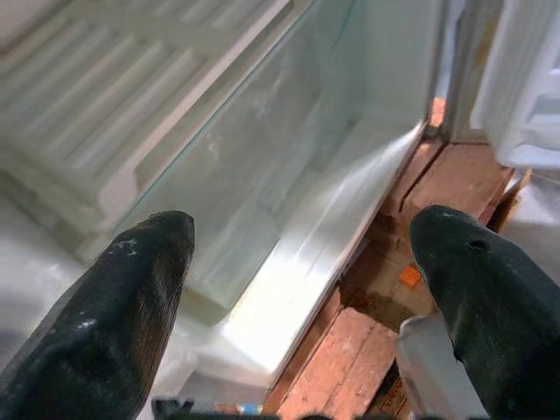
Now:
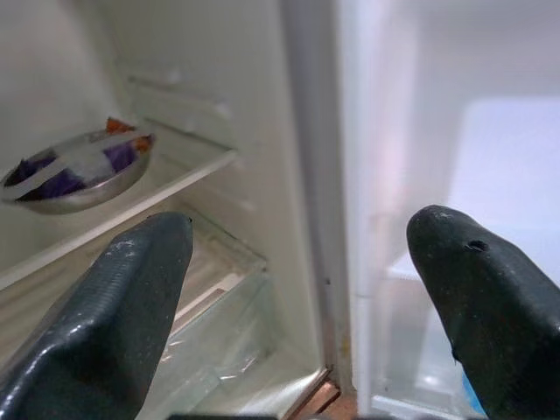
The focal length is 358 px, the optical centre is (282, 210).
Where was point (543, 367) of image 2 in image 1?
on the gripper
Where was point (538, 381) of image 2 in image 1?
on the gripper
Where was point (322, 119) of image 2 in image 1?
out of view
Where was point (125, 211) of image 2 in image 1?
out of view
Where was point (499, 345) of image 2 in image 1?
on the gripper
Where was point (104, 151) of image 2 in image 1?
out of view
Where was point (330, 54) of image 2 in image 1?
out of view
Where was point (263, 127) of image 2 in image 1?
out of view
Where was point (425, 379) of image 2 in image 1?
out of view
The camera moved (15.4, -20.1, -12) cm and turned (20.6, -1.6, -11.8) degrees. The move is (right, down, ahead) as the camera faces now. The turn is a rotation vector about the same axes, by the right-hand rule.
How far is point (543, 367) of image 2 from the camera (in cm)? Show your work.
Same point in image 1: it moves with the camera, so can't triangulate
Depth by eye ≈ 5.8 cm
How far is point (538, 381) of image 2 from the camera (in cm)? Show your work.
Same point in image 1: it moves with the camera, so can't triangulate
Depth by eye ≈ 5.9 cm
